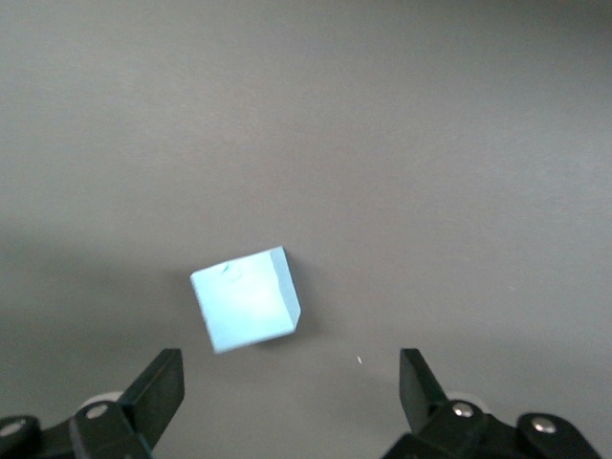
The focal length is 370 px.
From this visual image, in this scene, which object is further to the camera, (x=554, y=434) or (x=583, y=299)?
(x=583, y=299)

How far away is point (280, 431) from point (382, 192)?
227mm

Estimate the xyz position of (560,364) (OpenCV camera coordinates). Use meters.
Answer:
(0.214, 0.114, 0.311)

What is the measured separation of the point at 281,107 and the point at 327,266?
0.140 m

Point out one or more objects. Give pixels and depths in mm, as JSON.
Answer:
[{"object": "blue block", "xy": [245, 299], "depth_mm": 238}]

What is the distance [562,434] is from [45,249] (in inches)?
15.01

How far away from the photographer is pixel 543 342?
31.1 cm

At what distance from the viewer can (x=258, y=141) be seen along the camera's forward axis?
0.315 m

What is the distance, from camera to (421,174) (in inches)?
12.22

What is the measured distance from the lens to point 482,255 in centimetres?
31.1

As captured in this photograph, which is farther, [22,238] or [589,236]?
[22,238]

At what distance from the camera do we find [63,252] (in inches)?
12.84

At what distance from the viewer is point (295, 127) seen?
1.028 ft

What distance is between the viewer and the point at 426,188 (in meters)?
0.311

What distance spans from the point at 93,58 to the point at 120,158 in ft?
0.294

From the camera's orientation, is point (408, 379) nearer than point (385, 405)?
Yes

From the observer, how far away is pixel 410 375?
131 mm

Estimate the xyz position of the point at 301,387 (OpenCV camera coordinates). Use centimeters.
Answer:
(-0.6, 13.7, 32.2)
